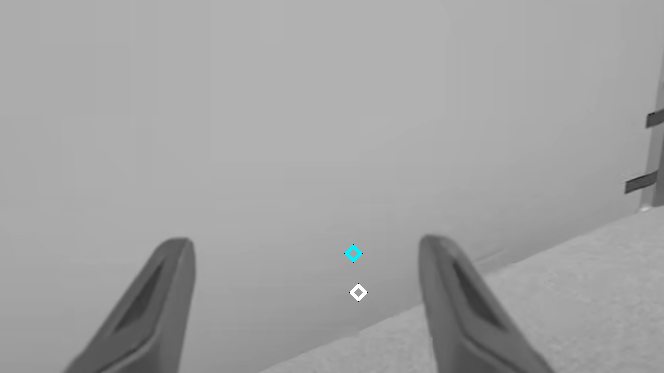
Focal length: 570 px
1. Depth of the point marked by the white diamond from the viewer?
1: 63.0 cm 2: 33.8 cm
1
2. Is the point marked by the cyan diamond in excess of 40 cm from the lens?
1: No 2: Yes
2
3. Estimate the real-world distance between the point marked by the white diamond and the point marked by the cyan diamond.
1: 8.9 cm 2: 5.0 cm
2
